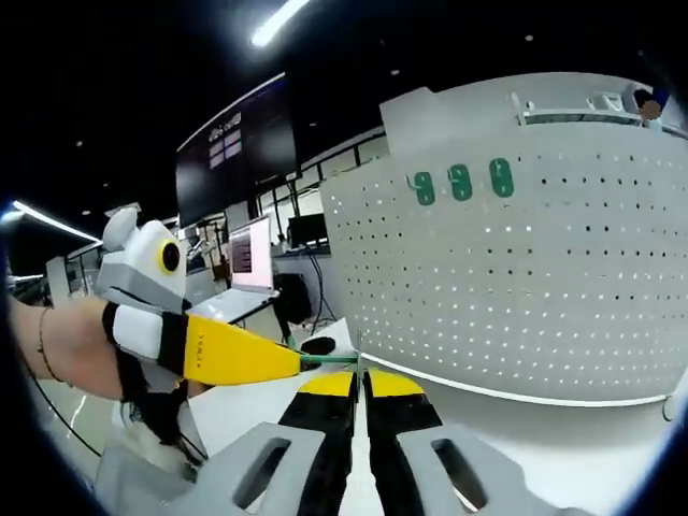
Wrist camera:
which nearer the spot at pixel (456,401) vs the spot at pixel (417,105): the spot at pixel (456,401)
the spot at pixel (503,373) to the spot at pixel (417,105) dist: 3.146 meters
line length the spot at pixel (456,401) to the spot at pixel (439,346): 0.099 meters
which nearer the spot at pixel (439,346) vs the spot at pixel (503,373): the spot at pixel (503,373)
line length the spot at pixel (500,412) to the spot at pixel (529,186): 0.307 meters
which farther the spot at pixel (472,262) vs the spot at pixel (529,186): the spot at pixel (472,262)
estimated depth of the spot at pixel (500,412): 0.232 meters
